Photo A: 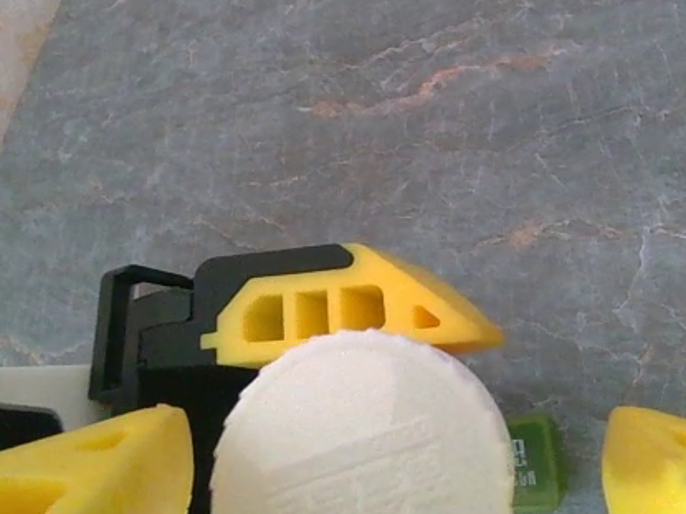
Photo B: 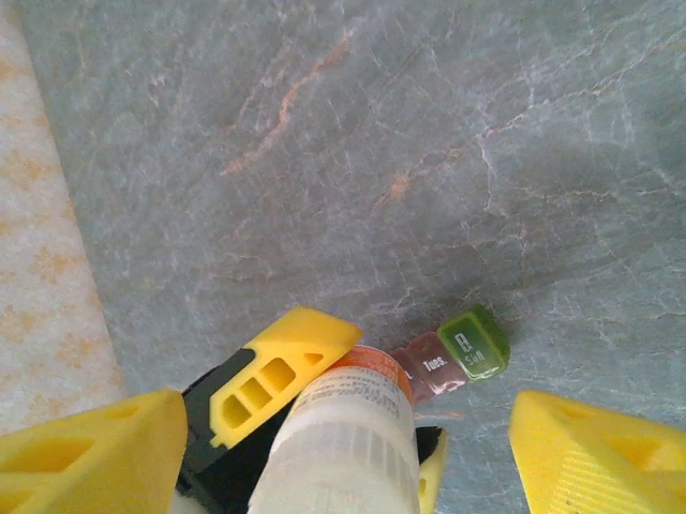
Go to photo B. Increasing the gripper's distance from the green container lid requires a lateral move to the left.
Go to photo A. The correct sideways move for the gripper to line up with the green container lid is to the right.
